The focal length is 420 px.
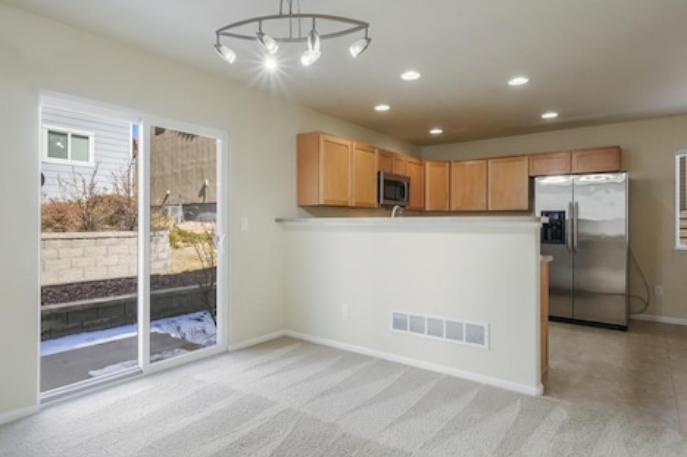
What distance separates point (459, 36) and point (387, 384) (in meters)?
2.56

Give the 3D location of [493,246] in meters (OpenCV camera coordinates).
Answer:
(1.13, 0.13, 3.24)

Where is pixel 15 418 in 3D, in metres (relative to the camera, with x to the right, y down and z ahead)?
(-2.03, 1.17, 2.51)

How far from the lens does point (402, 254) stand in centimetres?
370

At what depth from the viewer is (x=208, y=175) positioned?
3.79 meters

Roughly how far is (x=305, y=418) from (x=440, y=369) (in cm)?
133

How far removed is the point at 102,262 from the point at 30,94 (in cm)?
261

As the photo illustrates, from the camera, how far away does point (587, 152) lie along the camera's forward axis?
5394 mm

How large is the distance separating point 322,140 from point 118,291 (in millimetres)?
3061

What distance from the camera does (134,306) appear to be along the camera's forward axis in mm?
5056

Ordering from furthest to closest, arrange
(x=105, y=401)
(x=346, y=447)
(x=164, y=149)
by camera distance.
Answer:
(x=164, y=149) → (x=105, y=401) → (x=346, y=447)

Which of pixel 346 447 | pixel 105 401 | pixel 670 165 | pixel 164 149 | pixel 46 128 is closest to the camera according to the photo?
pixel 346 447

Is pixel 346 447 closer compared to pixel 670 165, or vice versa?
pixel 346 447

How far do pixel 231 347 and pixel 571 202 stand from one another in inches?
167

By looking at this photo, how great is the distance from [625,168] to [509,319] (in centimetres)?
356

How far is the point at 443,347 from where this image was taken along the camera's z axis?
347 cm

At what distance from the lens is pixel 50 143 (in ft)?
14.3

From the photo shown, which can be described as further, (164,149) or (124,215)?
(124,215)

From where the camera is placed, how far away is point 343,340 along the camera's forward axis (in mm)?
4045

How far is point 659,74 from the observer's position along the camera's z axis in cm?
371

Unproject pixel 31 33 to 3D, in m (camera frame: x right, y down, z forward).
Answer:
(-1.97, -1.23, 2.54)

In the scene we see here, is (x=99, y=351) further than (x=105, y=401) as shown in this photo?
Yes

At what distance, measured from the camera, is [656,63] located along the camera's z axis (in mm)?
3480
